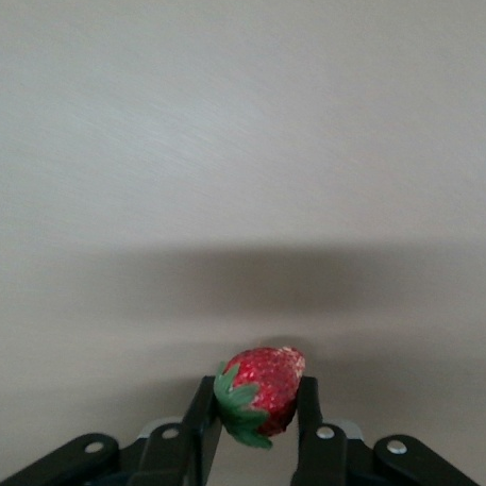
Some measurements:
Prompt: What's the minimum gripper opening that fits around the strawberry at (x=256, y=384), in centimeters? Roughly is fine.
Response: 3

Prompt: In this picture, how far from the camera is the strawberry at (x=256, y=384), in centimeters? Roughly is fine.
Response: 14

